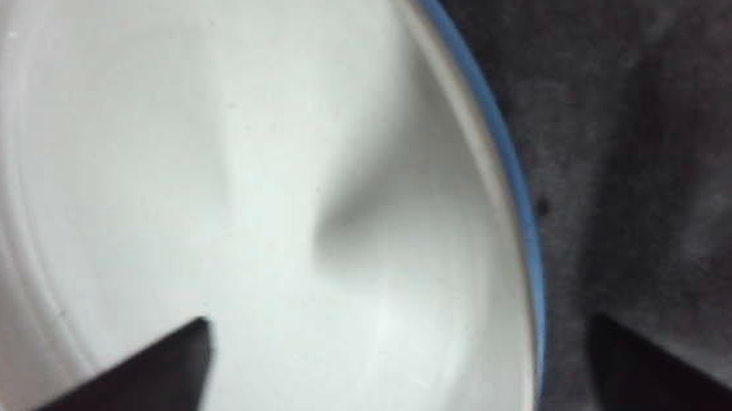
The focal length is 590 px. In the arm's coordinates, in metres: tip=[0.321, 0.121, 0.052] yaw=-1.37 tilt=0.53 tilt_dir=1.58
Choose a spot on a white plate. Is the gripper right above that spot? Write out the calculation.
White plate: at (167, 143)
Going straight down, the gripper lands at: (431, 309)
Gap right in the picture ≈ -0.084 m
Gap up in the picture ≈ 0.029 m
Picture right, in the arm's axes = (cos(yaw), sin(yaw)) = (cos(-1.37), sin(-1.37)) = (0.199, -0.980)
Picture up, in the arm's axes = (-sin(yaw), cos(yaw)) = (0.980, 0.199)
Move = gap right * picture right + gap up * picture up = -0.084 * (0.199, -0.980) + 0.029 * (0.980, 0.199) = (0.012, 0.088) m
Target = tip + move = (0.321, 0.121) + (0.012, 0.088) = (0.333, 0.209) m
Length of the move = sqrt(0.012^2 + 0.088^2) = 0.089 m
Lined up (within 0.02 m)? 0.089 >= 0.02, so no
